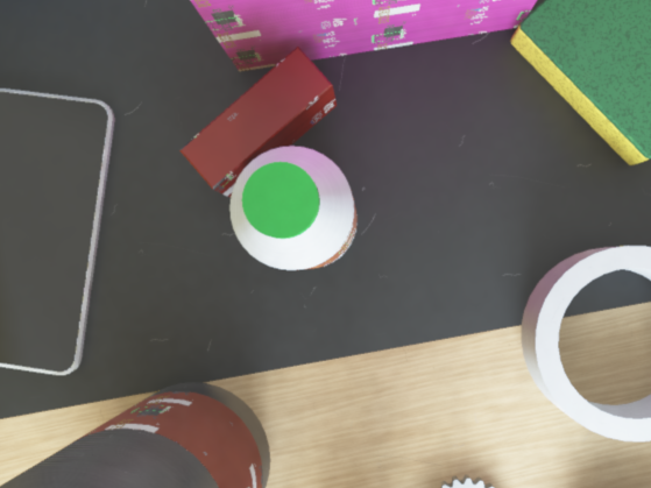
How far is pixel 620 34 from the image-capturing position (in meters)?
0.503

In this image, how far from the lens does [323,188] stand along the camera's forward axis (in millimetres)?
400

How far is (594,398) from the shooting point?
539 mm

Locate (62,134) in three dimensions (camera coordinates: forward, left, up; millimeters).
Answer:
(547, 152, 63)

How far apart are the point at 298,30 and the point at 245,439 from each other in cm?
20.7

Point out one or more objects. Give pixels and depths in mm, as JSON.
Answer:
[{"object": "box", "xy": [261, 121], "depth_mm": 485}]

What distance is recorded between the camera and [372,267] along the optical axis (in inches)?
21.48

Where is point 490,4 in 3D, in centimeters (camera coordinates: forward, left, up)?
(48.2, -8.3, 12.0)

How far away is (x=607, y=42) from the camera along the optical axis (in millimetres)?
503

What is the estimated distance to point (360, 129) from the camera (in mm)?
548

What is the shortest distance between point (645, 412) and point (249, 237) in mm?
236

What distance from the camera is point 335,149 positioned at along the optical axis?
1.798 ft

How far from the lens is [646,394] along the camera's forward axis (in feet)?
1.764

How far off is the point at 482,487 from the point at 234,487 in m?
0.170
